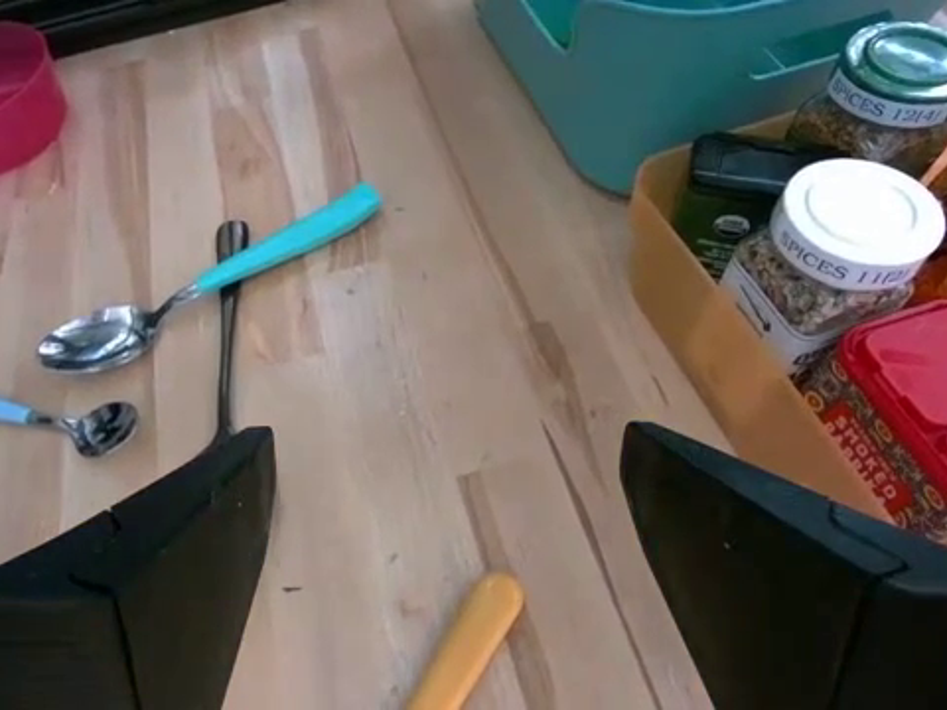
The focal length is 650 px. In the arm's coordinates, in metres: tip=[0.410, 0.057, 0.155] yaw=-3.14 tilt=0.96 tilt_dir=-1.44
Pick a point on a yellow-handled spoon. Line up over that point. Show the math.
Yellow-handled spoon: at (454, 641)
Going straight down, the gripper lands at: (506, 634)
Offset right in the image ≈ -0.019 m
Offset up in the image ≈ -0.003 m
Image right, in the arm's axes = (cos(yaw), sin(yaw)) = (cos(-3.14), sin(-3.14)) = (-1.000, -0.002)
Image up, in the arm's axes = (-sin(yaw), cos(yaw)) = (0.002, -1.000)
Move = offset right · image right + offset up · image up = -0.019 · (-1.000, -0.002) + (-0.003) · (0.002, -1.000) = (0.019, 0.003) m
Goal = tip + move = (0.410, 0.057) + (0.019, 0.003) = (0.429, 0.060) m
Length of the move = √(0.019² + 0.003²) = 0.019 m
Already lined up (within 0.02 m)? 0.019 < 0.02, so yes
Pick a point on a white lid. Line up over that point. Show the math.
White lid: at (851, 208)
Going straight down, the gripper lands at: (506, 634)
Offset right in the image ≈ 0.118 m
Offset up in the image ≈ 0.100 m
Image right, in the arm's axes = (cos(yaw), sin(yaw)) = (cos(-3.14), sin(-3.14)) = (-1.000, -0.002)
Image up, in the arm's axes = (-sin(yaw), cos(yaw)) = (0.002, -1.000)
Move = offset right · image right + offset up · image up = 0.118 · (-1.000, -0.002) + 0.100 · (0.002, -1.000) = (-0.118, -0.100) m
Goal = tip + move = (0.410, 0.057) + (-0.118, -0.100) = (0.292, -0.043) m
Length of the move = √((-0.118)² + (-0.100)²) = 0.155 m
Already lined up (within 0.02 m)? 0.155 ≥ 0.02, so no
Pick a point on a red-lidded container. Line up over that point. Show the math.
Red-lidded container: at (940, 375)
Going straight down, the gripper lands at: (506, 634)
Offset right in the image ≈ 0.137 m
Offset up in the image ≈ 0.055 m
Image right, in the arm's axes = (cos(yaw), sin(yaw)) = (cos(-3.14), sin(-3.14)) = (-1.000, -0.002)
Image up, in the arm's axes = (-sin(yaw), cos(yaw)) = (0.002, -1.000)
Move = offset right · image right + offset up · image up = 0.137 · (-1.000, -0.002) + 0.055 · (0.002, -1.000) = (-0.137, -0.055) m
Goal = tip + move = (0.410, 0.057) + (-0.137, -0.055) = (0.273, 0.002) m
Length of the move = √((-0.137)² + (-0.055)²) = 0.148 m
Already lined up (within 0.02 m)? 0.148 ≥ 0.02, so no
